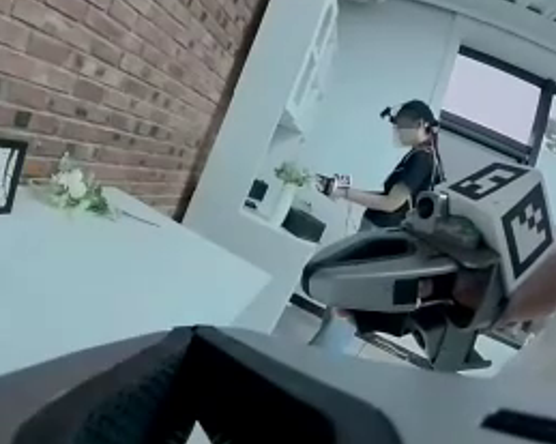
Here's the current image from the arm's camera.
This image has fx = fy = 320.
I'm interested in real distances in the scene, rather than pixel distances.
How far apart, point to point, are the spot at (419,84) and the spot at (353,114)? Approx. 58.9 cm
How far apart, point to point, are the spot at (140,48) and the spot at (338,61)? Approx. 208.0 cm
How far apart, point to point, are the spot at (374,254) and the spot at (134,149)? Approx. 97.1 cm
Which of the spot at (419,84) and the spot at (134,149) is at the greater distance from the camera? The spot at (419,84)
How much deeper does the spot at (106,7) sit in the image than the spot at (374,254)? Approx. 34.6 cm
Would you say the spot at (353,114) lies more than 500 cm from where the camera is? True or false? False
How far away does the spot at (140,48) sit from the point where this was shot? Approx. 81.3 cm
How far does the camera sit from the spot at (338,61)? Approx. 250.5 cm
